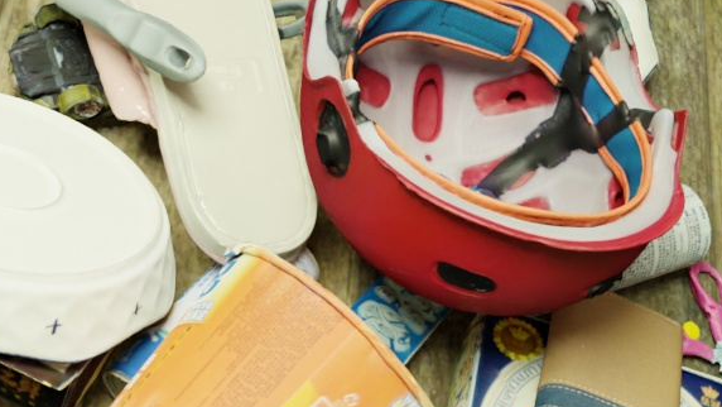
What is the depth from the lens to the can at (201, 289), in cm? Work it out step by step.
Edges: (102, 377), (312, 253)
Actual size across the view: about 14.2 cm
Apparent size = sqrt((312 - 102)^2 + (377 - 253)^2) = 244 px
Focal length: about 1160 px
Distance from the camera = focal length * actual size / apparent size = 1160 * 14.2 / 244 = 67.5 cm
